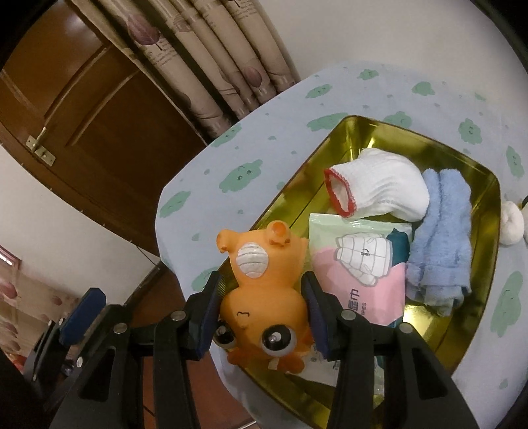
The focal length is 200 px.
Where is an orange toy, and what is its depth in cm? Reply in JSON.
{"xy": [264, 293], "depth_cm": 9.3}
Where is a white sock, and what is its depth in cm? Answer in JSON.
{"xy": [379, 191], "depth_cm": 13.4}
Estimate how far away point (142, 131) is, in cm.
61.3
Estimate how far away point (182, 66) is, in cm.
42.8
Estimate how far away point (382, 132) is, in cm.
16.2
